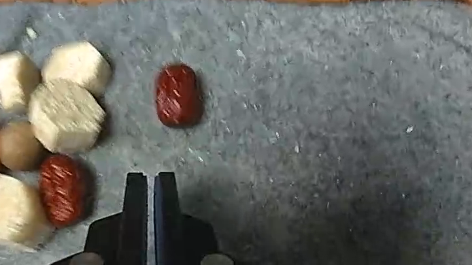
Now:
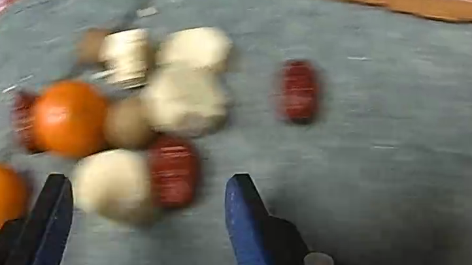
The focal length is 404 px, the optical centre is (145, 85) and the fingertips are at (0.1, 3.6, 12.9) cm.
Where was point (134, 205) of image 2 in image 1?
[26, 227]
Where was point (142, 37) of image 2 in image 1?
[22, 60]
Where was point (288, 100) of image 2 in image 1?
[170, 105]
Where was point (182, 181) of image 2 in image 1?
[68, 199]
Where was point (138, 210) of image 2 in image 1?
[31, 232]
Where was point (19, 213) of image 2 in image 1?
out of view
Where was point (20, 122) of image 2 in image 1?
out of view
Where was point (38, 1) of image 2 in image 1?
out of view
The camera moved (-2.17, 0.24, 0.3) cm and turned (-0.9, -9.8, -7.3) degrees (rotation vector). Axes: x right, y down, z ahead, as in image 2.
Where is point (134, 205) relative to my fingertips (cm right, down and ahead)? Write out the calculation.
Same point in image 1: (26, 227)
Lens distortion: too large to triangulate
Estimated depth ~ 13.6 cm
Right of the camera ~ -0.4 cm
Down from the camera ~ 4.2 cm
From the fingertips = (right, down, depth) - fingertips = (-0.4, 4.2, 13.6) - (0.1, 3.6, 12.9) = (-0.5, 0.6, 0.7) cm
Is that point where the fingertips would close? maybe
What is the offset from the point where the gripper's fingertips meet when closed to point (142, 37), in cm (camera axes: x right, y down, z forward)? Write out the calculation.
Same point in image 1: (22, 60)
Lens distortion: too large to triangulate
Estimated depth ~ 18.4 cm
Right of the camera = (x - centre x) * depth / focal length = (142 - 145) * 18.4 / 404 = -0.1 cm
Down from the camera = (y - centre y) * depth / focal length = (37 - 85) * 18.4 / 404 = -2.2 cm
From the fingertips = (right, down, depth) - fingertips = (-0.1, -2.2, 18.4) - (0.1, 3.6, 12.9) = (-0.2, -5.8, 5.5) cm
Is that point where the fingertips would close? no
